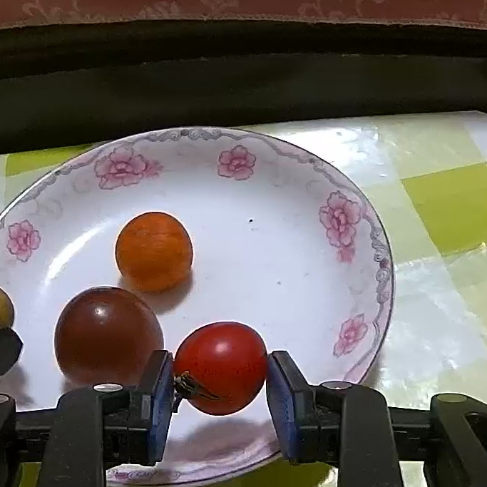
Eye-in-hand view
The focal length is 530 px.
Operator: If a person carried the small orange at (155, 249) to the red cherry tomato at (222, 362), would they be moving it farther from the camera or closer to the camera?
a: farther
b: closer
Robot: b
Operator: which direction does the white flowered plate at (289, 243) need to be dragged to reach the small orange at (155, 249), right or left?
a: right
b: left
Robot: b
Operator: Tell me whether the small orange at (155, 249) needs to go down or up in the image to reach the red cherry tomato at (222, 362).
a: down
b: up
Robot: a
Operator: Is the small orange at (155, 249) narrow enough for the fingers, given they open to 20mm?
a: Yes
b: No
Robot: b
